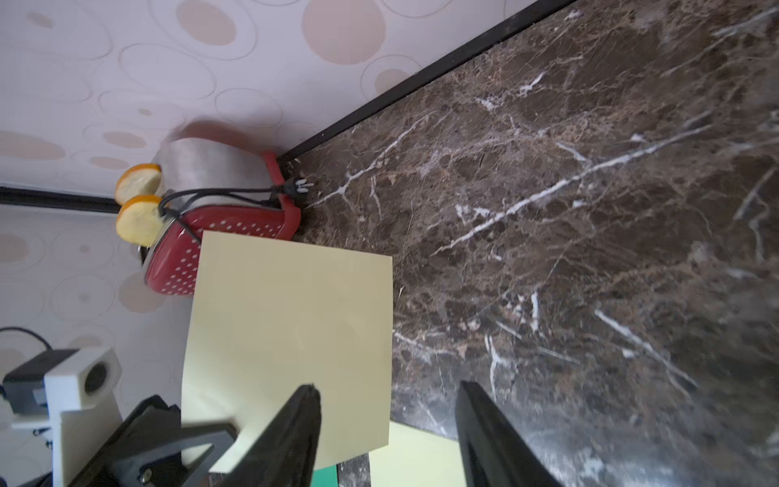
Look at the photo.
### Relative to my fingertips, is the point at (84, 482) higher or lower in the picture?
lower

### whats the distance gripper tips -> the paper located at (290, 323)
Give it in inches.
6.4 inches

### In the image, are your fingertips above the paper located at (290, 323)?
no

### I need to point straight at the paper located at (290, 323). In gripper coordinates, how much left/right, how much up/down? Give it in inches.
left by 3.4 inches; down by 3.0 inches

